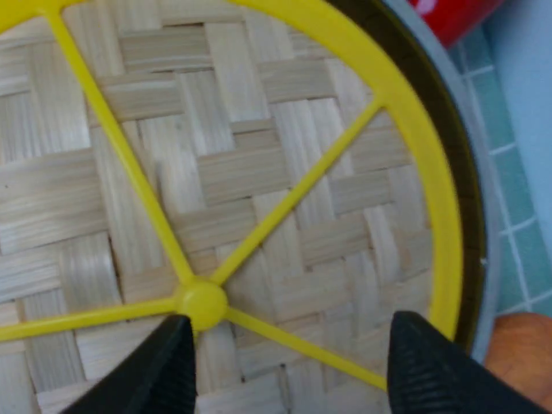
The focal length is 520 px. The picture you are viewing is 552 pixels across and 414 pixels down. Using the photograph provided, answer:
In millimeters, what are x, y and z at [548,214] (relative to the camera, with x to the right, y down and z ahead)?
(155, 4, 300)

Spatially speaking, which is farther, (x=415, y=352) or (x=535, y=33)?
(x=535, y=33)

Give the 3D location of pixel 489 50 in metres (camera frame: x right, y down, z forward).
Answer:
(0.122, -0.089, 0.301)

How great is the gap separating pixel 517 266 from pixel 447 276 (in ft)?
0.399

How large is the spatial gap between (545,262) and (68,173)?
270mm

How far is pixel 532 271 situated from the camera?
30.6cm

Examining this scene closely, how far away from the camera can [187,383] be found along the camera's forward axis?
0.107m

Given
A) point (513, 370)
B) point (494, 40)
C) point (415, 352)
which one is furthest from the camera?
point (494, 40)

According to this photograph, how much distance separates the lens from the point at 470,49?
297 mm

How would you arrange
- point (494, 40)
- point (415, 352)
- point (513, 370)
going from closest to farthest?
point (415, 352), point (513, 370), point (494, 40)

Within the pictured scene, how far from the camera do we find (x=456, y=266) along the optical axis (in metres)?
0.206

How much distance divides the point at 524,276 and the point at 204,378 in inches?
8.39

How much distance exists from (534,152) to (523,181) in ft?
0.064

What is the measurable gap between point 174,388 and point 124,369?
11mm

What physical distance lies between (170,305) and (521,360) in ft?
0.580

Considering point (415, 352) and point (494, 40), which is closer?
point (415, 352)

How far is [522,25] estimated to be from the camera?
0.910ft

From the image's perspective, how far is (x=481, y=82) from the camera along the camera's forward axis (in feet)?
0.980

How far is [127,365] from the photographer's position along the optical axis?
9.1 centimetres

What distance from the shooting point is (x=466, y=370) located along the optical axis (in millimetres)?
88

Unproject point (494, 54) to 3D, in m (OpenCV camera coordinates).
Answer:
(0.124, -0.087, 0.299)

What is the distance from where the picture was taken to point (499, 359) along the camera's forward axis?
0.248 meters
